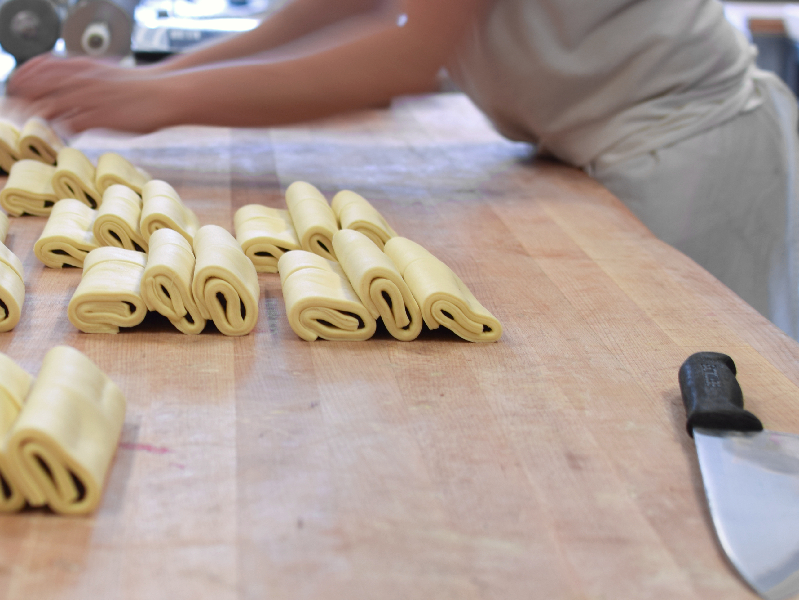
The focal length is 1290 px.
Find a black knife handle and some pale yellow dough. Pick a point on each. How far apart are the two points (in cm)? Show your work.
Black knife handle: at (713, 395), depth ≈ 71.3 cm
Pale yellow dough: at (67, 433), depth ≈ 64.8 cm
Offset in the image plane ≈ 34.8 cm
Depth offset = 71.3 - 64.8 = 6.5 cm
Straight-line distance = sqrt(offset in the image plane^2 + depth offset^2) = sqrt(34.8^2 + 6.5^2) = 35.4 cm
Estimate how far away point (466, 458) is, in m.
0.690
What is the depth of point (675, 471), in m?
0.683
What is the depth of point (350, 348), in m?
0.818
